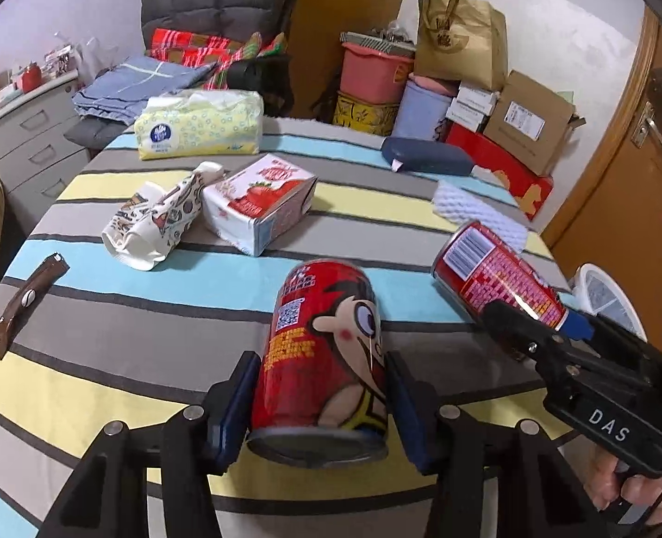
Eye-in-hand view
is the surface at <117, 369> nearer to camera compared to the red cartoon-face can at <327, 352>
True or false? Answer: false
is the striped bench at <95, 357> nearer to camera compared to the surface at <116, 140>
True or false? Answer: true
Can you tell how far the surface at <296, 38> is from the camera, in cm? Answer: I'd say 67.1 cm.
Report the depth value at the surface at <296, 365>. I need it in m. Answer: Roughly 0.088 m.
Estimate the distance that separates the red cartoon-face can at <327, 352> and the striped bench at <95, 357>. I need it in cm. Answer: That's roughly 13.2 cm.
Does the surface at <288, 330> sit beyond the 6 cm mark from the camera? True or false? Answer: true
